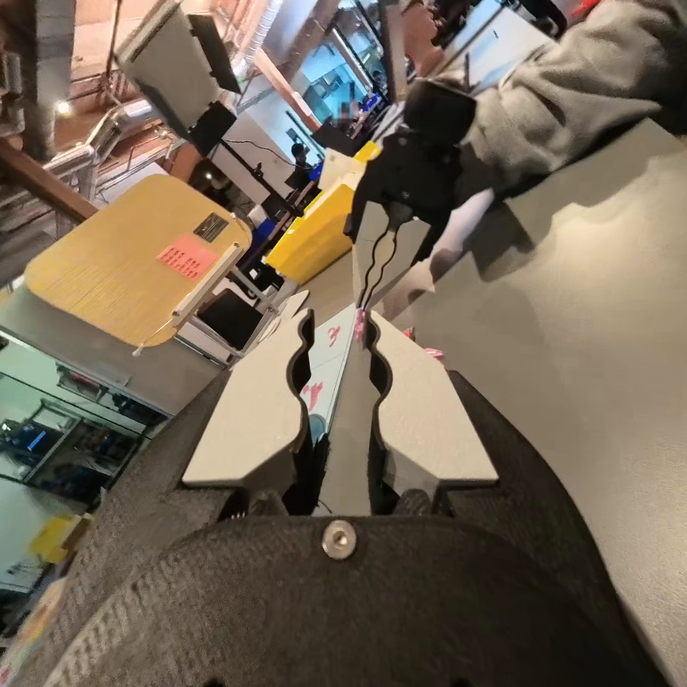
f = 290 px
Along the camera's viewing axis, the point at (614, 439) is 11.8 centimetres out.
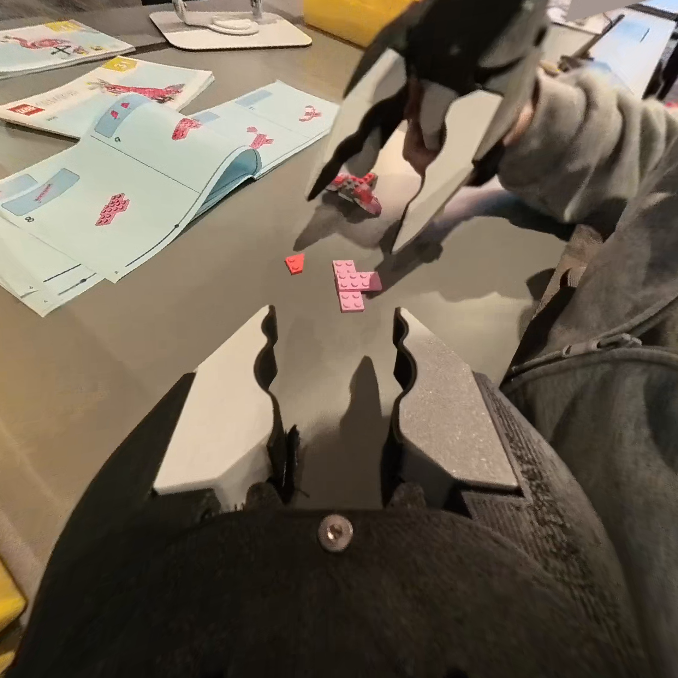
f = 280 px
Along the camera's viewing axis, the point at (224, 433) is 7.2 centimetres out.
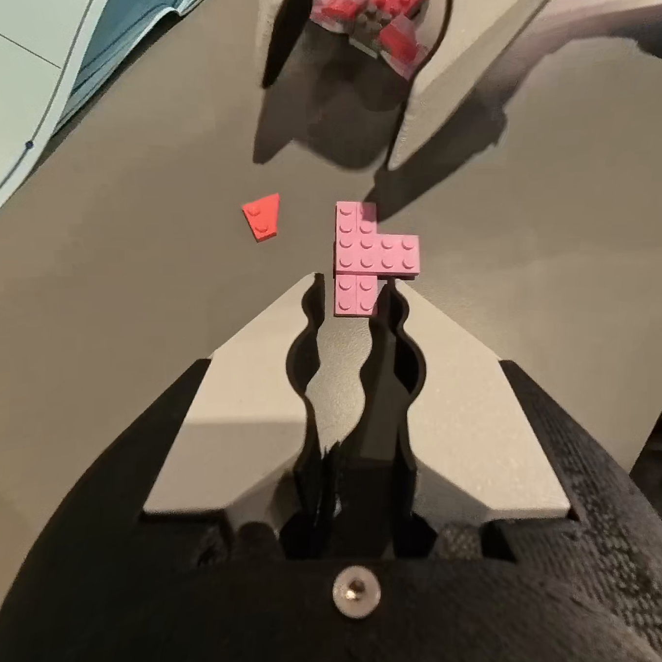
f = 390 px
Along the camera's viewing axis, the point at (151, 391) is 14.4 centimetres out.
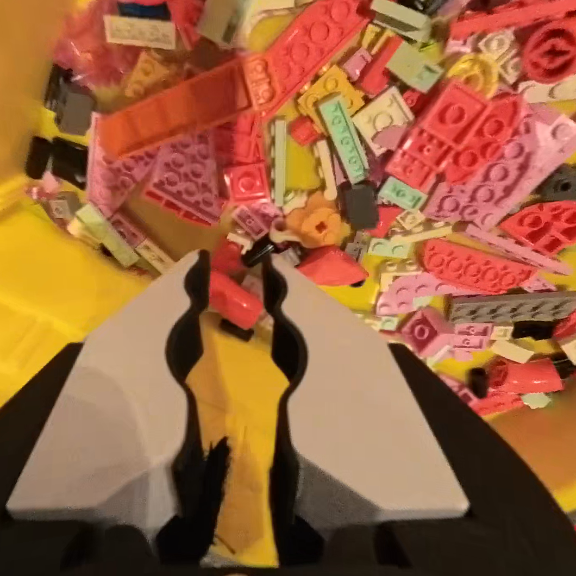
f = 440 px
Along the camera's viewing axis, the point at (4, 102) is 13.6 centimetres out.
